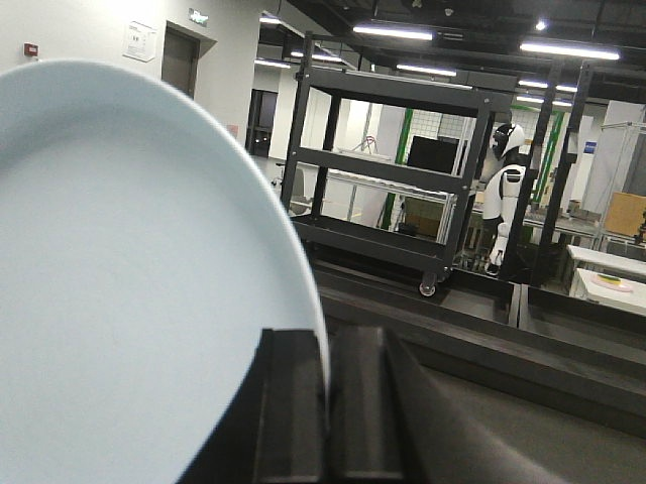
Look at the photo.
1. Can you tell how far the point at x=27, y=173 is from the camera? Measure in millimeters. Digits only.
169
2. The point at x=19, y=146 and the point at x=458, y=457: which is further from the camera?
point at x=19, y=146
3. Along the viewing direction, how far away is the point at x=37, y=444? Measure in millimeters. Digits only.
155
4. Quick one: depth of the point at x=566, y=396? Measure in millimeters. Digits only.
933
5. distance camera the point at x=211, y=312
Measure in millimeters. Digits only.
147
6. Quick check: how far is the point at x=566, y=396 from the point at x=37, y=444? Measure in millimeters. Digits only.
979
